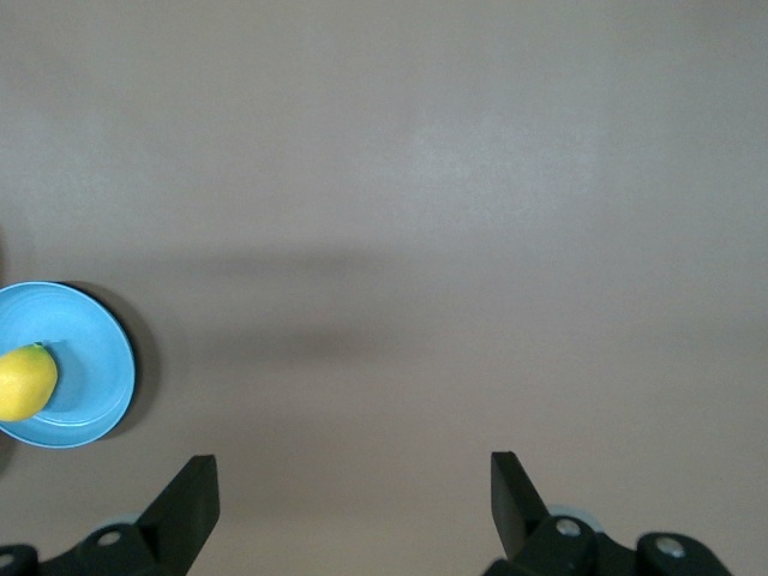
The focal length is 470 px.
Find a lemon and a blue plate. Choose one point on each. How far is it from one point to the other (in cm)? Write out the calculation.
Lemon: pixel (24, 382), depth ≈ 48.6 cm
Blue plate: pixel (94, 360), depth ≈ 53.0 cm
Difference in the image plane ≈ 4.8 cm
Depth difference = 53.0 − 48.6 = 4.4 cm
Total distance = √(difference in the image plane² + depth difference²) = √(4.8² + 4.4²) = 6.5 cm
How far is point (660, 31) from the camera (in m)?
0.47
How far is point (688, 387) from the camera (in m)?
0.53
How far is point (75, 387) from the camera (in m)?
0.54
